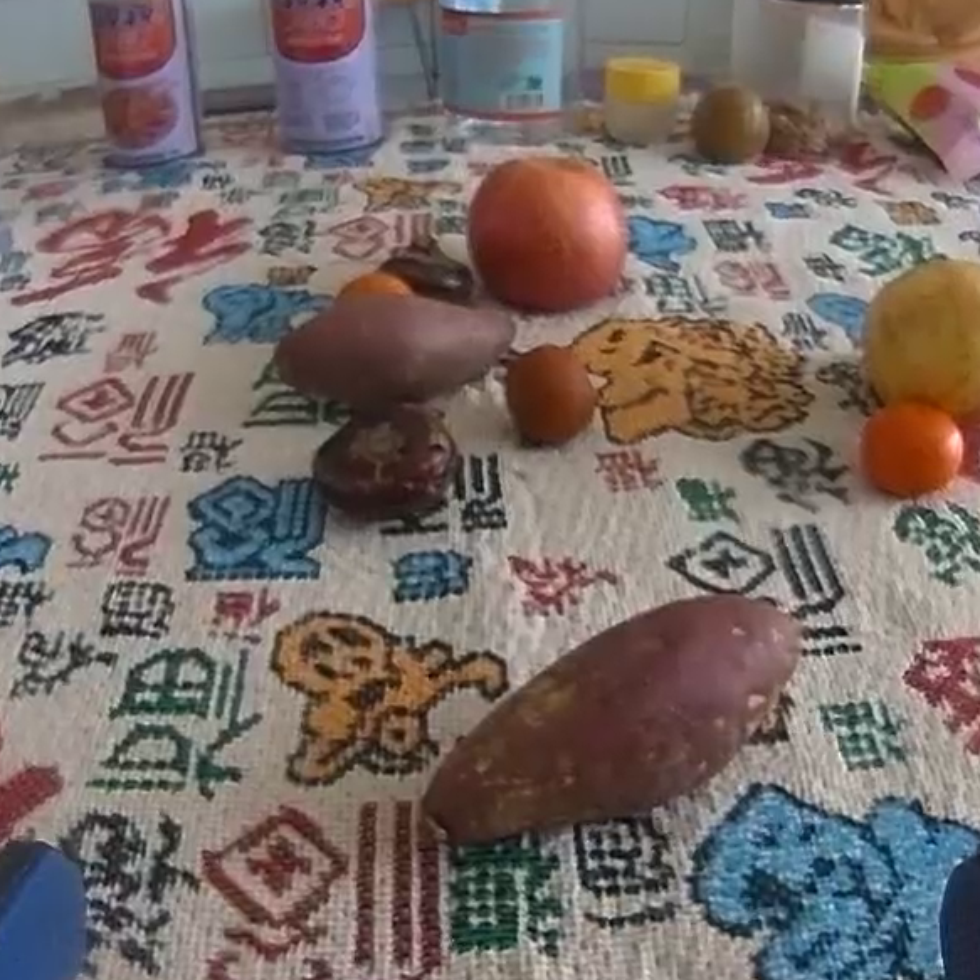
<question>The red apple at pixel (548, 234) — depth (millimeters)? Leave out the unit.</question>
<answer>391</answer>
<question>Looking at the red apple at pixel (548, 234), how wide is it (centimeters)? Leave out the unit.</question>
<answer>6</answer>
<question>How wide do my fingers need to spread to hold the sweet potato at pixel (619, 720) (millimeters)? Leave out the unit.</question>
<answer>38</answer>
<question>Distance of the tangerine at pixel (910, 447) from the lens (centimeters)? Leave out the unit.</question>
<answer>31</answer>
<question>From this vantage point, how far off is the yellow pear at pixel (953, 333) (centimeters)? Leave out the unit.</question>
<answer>31</answer>
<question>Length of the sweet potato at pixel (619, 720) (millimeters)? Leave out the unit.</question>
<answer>91</answer>
